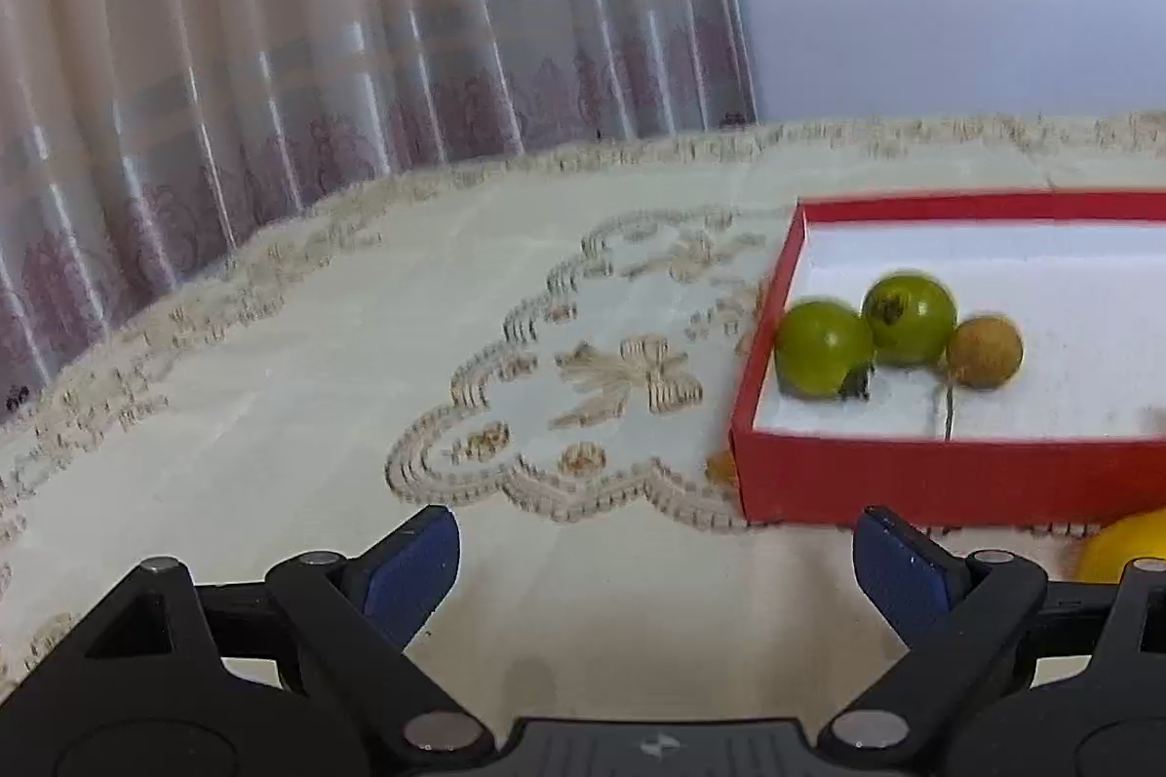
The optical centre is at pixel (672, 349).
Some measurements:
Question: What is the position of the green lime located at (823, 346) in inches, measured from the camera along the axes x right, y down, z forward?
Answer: (2.2, 0.1, 9.5)

